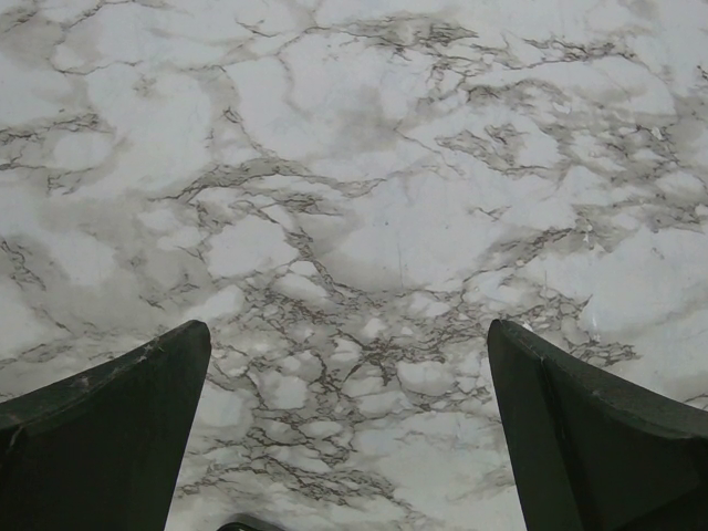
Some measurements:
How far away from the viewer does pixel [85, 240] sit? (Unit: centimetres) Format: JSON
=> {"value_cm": 30.8}
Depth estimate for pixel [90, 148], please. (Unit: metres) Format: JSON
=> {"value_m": 0.320}
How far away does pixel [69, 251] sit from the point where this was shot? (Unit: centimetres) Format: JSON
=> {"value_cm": 30.6}
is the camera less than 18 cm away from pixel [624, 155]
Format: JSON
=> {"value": false}
